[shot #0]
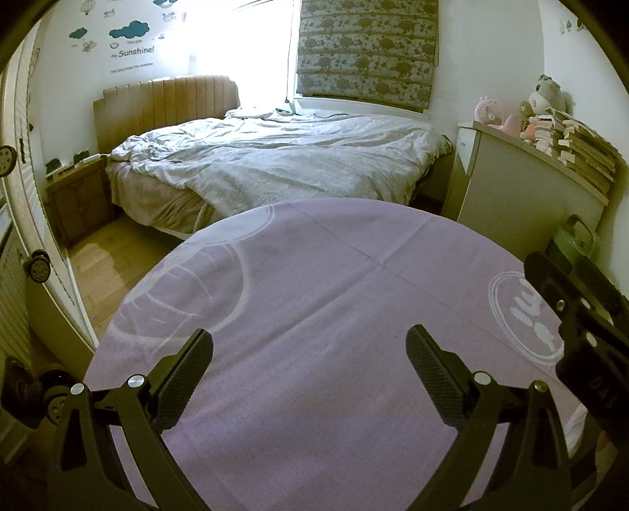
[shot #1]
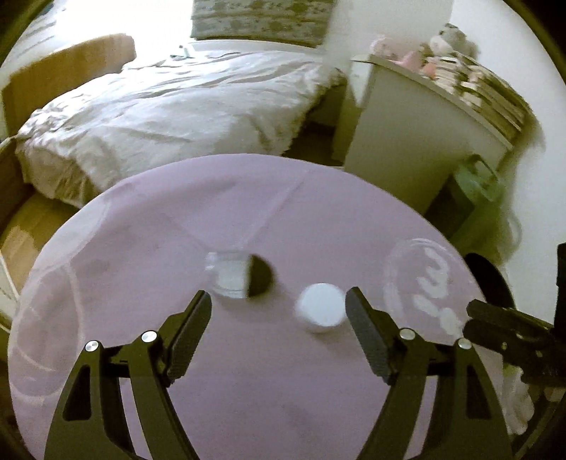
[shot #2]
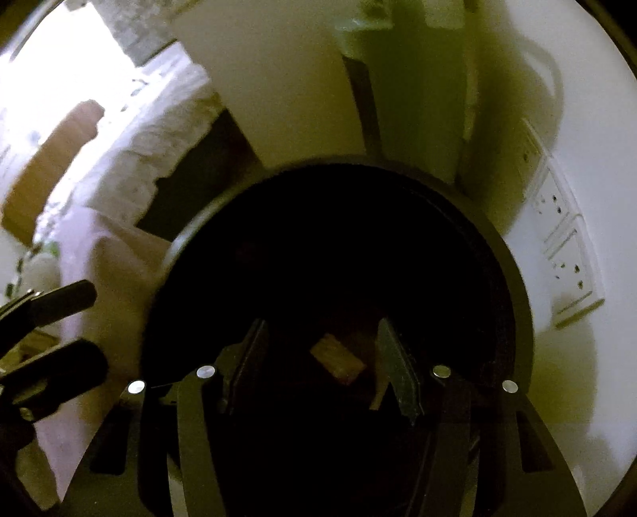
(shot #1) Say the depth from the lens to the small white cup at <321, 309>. 14.8cm
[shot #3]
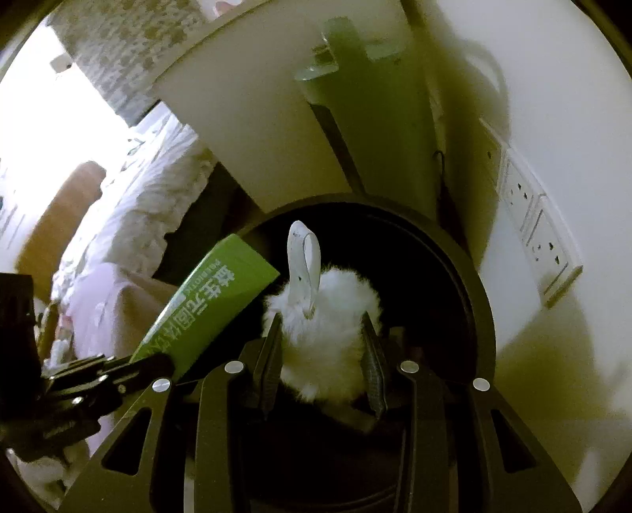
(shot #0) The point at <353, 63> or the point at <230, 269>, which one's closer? the point at <230, 269>
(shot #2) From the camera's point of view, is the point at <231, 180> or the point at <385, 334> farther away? the point at <231, 180>
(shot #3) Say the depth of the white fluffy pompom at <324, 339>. 11.6cm
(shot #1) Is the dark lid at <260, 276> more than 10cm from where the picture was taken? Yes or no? yes
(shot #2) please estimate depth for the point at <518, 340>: 10.9cm
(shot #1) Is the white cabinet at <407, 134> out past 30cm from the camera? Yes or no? yes
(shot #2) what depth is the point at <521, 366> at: 10.2cm
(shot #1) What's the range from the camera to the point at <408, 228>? 24.4cm
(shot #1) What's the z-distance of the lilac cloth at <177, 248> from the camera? 17.5cm
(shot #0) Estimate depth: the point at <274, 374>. 15.6cm
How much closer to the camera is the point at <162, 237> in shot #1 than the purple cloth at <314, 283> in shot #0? 5.4cm
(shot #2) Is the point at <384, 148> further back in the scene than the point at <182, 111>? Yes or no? no
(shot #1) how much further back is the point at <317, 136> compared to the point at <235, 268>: 143.1cm
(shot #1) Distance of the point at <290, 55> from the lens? 116.5cm
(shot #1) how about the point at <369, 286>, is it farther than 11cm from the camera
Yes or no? yes
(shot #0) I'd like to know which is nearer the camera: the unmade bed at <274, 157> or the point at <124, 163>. the unmade bed at <274, 157>
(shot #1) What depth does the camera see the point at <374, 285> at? 18.6cm
